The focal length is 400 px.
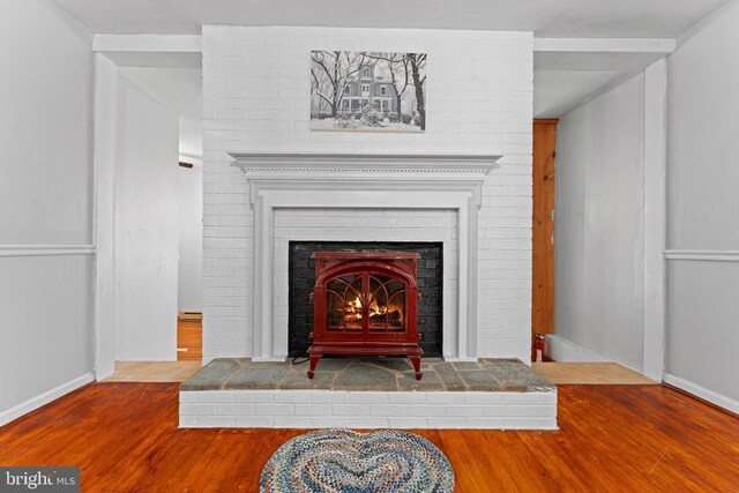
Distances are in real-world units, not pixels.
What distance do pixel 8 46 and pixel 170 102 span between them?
5.70ft

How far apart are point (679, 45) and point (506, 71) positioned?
4.02 ft

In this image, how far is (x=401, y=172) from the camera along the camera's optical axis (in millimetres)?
2662

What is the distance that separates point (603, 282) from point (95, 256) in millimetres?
3998

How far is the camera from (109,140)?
9.40ft

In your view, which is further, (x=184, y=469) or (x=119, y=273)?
(x=119, y=273)

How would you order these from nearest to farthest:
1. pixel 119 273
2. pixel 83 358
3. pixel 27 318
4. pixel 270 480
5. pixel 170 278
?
1. pixel 270 480
2. pixel 27 318
3. pixel 83 358
4. pixel 119 273
5. pixel 170 278

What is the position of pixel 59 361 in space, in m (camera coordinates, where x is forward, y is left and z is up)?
(2.50, 1.92, -0.71)

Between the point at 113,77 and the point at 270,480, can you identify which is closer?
the point at 270,480

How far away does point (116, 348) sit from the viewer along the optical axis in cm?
320

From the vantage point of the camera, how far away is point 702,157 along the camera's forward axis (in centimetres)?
260

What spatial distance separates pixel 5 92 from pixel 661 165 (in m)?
4.13

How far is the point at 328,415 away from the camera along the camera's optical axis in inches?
85.2

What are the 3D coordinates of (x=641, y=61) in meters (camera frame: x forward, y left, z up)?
(2.96, -1.99, 1.35)

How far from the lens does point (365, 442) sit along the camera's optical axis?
196 cm

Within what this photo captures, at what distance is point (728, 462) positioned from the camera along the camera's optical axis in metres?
1.83

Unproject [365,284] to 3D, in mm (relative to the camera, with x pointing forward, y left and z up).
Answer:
(2314, 23, -218)

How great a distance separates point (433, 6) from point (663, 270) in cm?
243

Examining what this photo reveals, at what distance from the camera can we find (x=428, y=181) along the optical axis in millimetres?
2668

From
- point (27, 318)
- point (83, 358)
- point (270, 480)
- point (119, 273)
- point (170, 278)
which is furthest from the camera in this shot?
point (170, 278)

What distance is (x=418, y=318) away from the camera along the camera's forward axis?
275cm

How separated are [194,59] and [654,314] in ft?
12.5

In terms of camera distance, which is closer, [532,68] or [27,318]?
[27,318]
